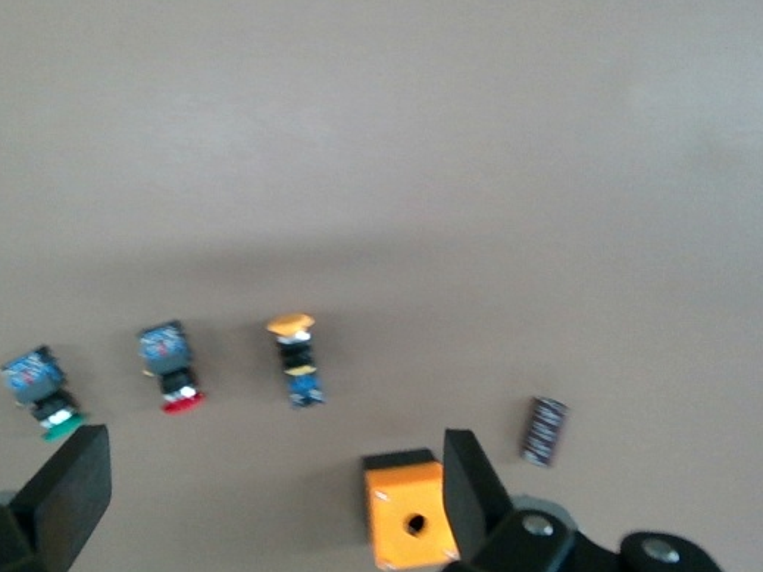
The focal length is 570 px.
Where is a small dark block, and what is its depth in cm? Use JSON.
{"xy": [546, 430], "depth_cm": 55.0}
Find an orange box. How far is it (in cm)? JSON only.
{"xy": [412, 528], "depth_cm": 51.3}
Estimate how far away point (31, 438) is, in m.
0.520
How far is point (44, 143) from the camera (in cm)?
49.5
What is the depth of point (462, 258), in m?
0.548
